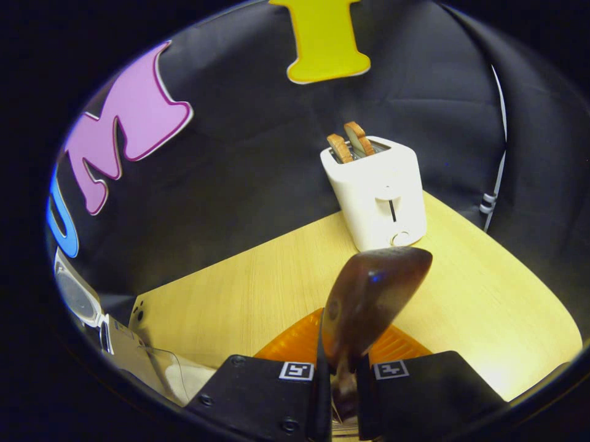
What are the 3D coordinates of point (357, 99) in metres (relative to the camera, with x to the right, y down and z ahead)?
(0.103, -0.266, 0.295)

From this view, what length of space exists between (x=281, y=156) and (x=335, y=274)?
0.260 metres

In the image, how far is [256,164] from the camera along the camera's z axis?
1.155ft

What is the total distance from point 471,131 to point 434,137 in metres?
0.099

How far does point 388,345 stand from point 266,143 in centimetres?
35.8

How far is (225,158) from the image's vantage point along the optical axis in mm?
327

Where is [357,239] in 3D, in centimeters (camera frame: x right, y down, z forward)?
(9.7, 3.4, 29.7)

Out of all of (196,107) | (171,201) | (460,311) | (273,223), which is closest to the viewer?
(460,311)

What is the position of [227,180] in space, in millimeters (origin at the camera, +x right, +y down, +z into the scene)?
(-133, -88, 358)

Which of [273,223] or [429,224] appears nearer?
[429,224]

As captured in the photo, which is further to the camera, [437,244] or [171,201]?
[171,201]

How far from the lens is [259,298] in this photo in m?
0.344

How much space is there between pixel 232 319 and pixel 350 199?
0.322m

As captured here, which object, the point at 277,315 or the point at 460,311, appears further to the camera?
the point at 277,315

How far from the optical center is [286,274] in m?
0.368

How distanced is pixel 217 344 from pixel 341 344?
34.6cm

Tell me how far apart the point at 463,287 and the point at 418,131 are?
0.355 metres

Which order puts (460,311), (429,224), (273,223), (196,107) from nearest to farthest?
(460,311)
(196,107)
(429,224)
(273,223)

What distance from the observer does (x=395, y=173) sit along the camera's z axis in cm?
20.9

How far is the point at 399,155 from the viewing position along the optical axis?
206 mm

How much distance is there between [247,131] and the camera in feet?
0.996

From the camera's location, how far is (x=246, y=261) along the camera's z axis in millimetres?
462

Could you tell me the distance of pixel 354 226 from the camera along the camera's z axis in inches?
11.02
